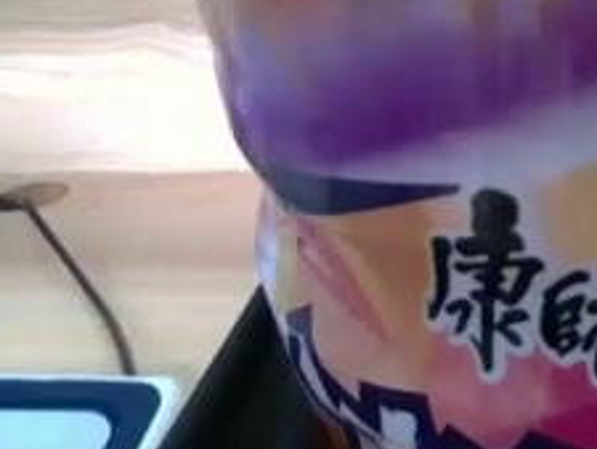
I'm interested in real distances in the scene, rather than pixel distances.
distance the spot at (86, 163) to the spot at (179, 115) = 0.076 meters.
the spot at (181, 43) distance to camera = 0.536 meters.
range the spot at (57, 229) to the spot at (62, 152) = 0.054 meters.
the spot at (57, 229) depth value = 0.572 meters.
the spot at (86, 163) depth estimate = 0.595 meters.
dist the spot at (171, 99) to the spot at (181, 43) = 0.037 meters.
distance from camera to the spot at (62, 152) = 0.595 meters.
